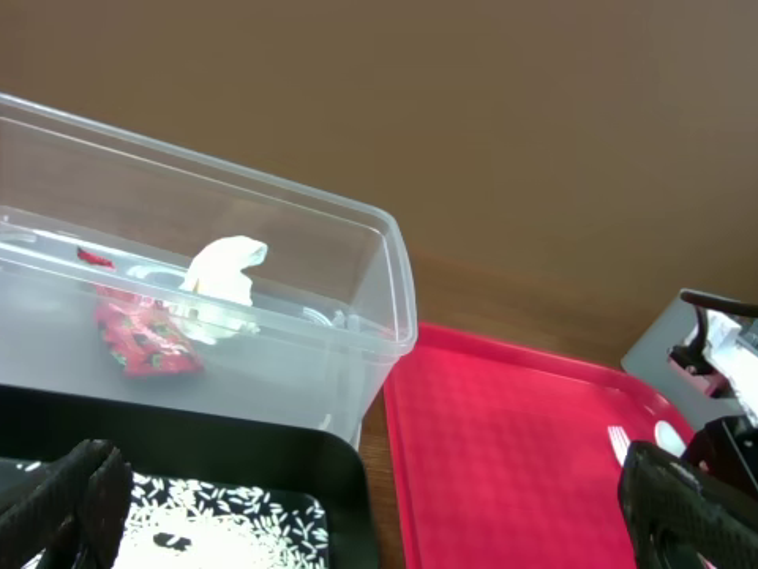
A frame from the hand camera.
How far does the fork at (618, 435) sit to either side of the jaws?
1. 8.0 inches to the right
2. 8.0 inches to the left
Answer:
1. 8.0 inches to the right
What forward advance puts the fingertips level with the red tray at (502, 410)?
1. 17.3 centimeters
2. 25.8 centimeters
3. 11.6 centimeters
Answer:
2. 25.8 centimeters
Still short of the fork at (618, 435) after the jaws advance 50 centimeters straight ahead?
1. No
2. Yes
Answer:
1. No
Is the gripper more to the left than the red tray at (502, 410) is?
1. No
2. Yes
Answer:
2. Yes
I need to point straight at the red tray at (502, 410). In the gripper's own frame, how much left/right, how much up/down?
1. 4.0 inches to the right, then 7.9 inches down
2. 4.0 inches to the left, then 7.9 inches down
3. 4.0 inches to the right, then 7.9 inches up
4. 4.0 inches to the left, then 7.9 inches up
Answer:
1. 4.0 inches to the right, then 7.9 inches down
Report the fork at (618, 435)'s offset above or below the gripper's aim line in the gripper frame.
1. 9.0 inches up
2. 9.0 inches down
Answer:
2. 9.0 inches down
